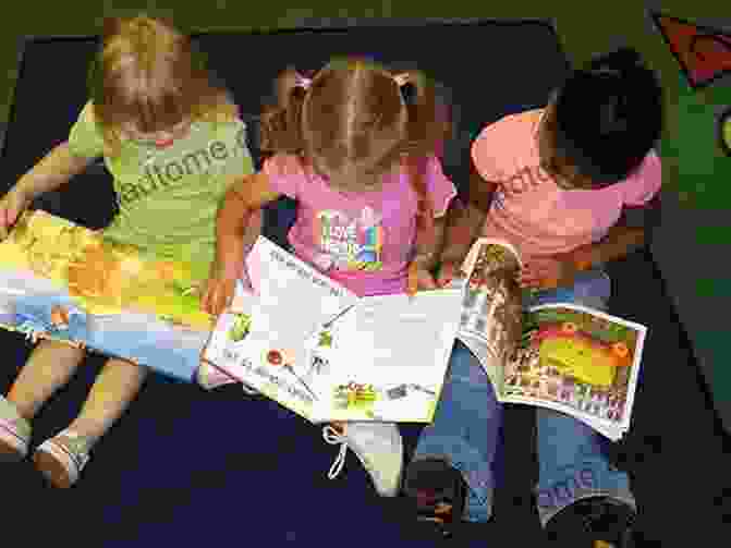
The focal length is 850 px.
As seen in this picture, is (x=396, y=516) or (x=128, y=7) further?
(x=128, y=7)

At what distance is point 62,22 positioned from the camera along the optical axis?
2.00m

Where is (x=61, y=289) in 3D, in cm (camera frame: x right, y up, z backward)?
(-48, -2, -134)

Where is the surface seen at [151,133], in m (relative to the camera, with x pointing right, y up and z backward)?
(-0.31, 0.21, -1.24)

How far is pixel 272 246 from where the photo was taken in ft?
4.25

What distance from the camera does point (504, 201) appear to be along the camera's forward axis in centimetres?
138

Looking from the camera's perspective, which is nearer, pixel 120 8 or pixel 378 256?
pixel 378 256

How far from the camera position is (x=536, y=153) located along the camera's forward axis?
1.31 metres

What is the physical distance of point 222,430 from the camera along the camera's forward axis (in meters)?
1.42

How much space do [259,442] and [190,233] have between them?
1.21 feet

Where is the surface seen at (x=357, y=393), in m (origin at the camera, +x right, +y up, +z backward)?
(-0.01, -0.18, -1.24)

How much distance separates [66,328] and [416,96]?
2.12 feet

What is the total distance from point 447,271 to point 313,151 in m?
0.36

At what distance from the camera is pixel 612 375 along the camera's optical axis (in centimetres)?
130

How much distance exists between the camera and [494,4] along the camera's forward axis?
80.9 inches

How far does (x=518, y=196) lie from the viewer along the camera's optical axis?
53.2 inches

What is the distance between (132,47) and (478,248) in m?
0.59

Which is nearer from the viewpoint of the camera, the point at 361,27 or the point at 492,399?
the point at 492,399

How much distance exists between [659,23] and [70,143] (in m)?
1.46

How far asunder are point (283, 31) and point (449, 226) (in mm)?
752

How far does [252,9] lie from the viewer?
2035 millimetres
